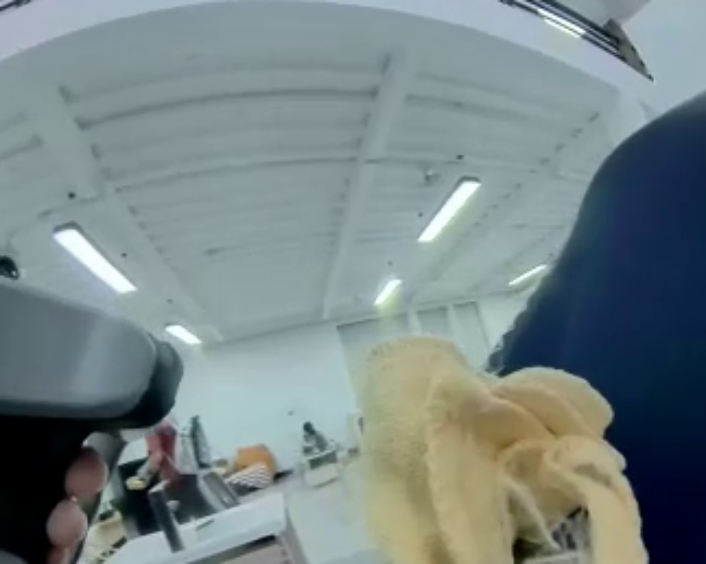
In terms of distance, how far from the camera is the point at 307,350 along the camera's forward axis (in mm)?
5706

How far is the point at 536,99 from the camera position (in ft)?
7.191

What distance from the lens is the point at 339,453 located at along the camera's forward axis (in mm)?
4769

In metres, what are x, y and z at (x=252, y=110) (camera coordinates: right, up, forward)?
(-0.661, 1.064, 2.133)

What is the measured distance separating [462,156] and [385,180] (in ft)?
2.299

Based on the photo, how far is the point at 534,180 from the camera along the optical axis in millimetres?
3132

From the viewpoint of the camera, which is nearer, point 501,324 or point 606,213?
point 606,213

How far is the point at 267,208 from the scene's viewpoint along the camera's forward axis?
313.7 centimetres

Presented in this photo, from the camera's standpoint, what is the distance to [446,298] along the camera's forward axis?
17.494 ft

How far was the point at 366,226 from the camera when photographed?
146.01 inches

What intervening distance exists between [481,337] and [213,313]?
422.5 cm

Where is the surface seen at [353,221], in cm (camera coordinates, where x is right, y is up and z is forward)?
(-0.9, 56.7, 327.3)

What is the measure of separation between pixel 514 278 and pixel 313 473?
166.92 inches

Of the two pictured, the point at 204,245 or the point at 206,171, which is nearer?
the point at 206,171

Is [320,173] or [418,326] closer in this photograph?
[320,173]

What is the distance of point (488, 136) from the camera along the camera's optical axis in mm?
2593

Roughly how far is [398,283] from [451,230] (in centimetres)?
115.5
